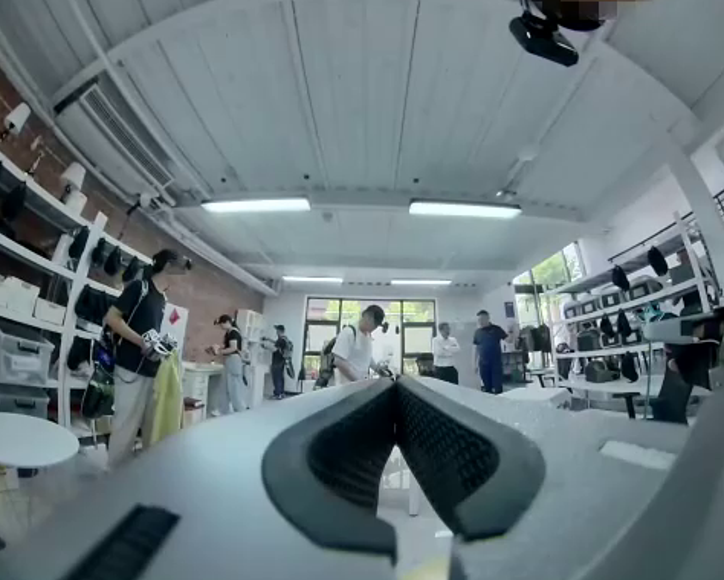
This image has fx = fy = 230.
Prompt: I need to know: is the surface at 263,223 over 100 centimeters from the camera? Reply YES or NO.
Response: YES

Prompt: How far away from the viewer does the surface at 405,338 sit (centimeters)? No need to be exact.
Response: 582 centimeters

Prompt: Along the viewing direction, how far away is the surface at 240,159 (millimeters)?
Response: 2095 millimeters

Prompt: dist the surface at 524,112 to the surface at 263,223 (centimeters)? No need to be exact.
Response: 357 centimeters

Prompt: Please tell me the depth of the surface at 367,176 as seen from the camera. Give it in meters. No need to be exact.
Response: 2.29 meters

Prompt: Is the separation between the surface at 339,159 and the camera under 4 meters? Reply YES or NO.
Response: YES

